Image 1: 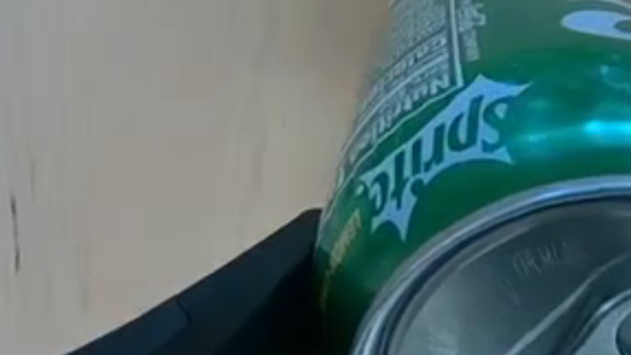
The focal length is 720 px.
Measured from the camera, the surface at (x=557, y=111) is 6.6 cm away.
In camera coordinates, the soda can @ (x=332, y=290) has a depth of 8.0 cm.
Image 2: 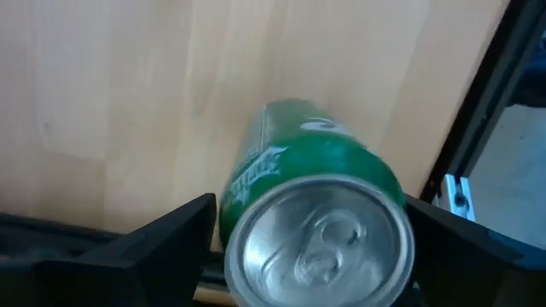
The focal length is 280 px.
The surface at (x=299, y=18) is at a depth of 17.2 cm.
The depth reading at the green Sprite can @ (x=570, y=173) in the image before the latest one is 6.3 cm.
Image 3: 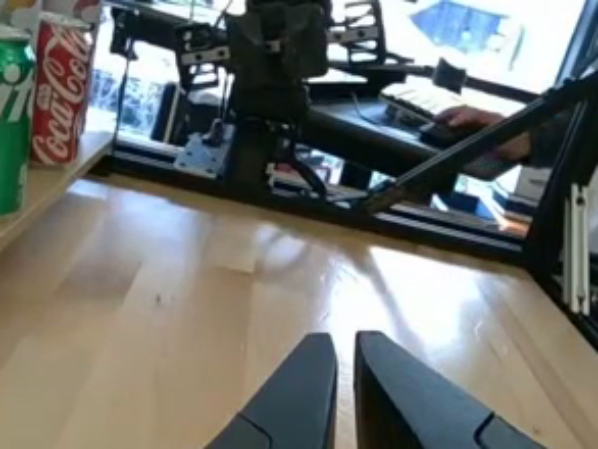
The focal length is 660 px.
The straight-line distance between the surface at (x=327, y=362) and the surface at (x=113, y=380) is 32.3 cm.
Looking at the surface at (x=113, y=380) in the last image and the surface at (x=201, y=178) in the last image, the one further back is the surface at (x=201, y=178) in the last image.
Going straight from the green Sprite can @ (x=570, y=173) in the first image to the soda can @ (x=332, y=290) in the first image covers 3.0 cm.
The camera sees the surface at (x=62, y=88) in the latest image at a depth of 54.2 cm.
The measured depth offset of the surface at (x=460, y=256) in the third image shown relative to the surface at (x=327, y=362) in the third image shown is 68.5 cm.
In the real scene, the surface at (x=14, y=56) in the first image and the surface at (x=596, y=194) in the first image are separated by 17.5 cm, point to point.
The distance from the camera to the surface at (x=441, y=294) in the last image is 65.0 cm.
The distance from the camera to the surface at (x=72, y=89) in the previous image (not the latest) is 18.4 cm.
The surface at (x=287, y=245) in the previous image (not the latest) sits 7.2 cm from the camera.
